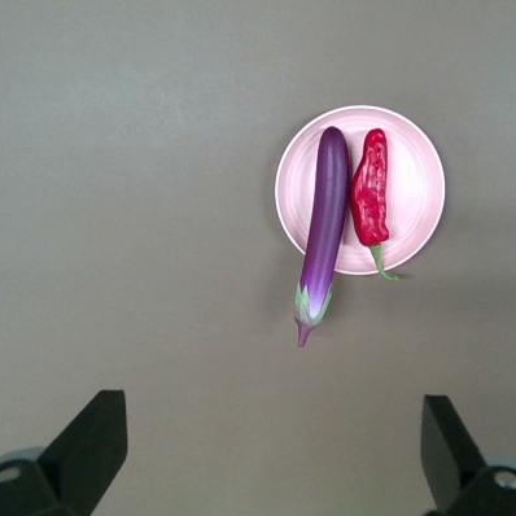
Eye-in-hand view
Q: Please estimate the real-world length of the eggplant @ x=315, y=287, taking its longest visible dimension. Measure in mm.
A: roughly 236 millimetres
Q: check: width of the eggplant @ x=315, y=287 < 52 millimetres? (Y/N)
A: Y
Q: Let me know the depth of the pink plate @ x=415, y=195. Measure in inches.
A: roughly 23.7 inches
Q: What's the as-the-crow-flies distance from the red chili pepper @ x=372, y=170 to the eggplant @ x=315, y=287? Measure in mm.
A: roughly 145 millimetres
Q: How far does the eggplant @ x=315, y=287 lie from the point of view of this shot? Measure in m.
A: roughly 0.557 metres
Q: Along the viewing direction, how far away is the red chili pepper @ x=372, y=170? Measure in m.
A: roughly 0.563 metres
